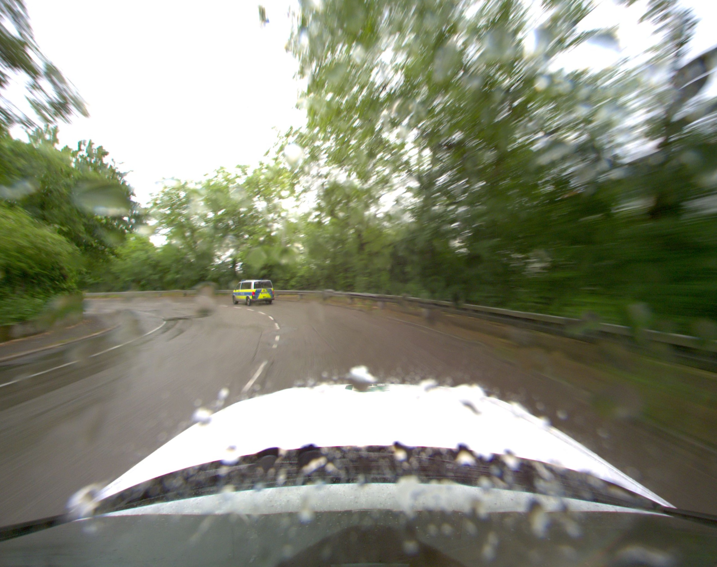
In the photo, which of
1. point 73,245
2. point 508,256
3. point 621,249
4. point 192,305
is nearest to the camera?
point 621,249

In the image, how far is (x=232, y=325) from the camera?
36.0 ft

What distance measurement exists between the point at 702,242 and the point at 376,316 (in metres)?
8.70

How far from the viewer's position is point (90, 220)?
53.7 ft

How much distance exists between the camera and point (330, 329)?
28.7 feet

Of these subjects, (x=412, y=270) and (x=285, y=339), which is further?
(x=412, y=270)

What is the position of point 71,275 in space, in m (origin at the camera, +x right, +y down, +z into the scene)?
(-14.97, -0.31, 13.75)

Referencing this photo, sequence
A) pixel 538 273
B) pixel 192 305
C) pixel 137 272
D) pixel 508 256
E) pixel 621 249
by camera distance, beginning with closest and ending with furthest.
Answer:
pixel 621 249, pixel 538 273, pixel 508 256, pixel 192 305, pixel 137 272

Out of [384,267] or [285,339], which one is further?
[384,267]

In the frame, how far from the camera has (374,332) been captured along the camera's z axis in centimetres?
799

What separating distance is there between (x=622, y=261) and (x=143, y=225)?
79.4 feet

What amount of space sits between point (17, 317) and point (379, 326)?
12.5m

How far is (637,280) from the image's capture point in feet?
16.5

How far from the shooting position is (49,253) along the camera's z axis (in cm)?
1152

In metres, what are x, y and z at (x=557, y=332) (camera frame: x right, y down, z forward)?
(3.10, 0.80, 4.29)

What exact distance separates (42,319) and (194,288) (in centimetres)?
2750

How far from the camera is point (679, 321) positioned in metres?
4.40

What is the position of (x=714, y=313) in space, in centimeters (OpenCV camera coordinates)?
(592, 53, 452)

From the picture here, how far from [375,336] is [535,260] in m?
5.55

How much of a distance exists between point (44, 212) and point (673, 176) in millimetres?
21340

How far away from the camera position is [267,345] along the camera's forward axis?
686 cm

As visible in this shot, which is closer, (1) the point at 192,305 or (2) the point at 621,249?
(2) the point at 621,249

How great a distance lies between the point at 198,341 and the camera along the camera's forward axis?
8129 millimetres
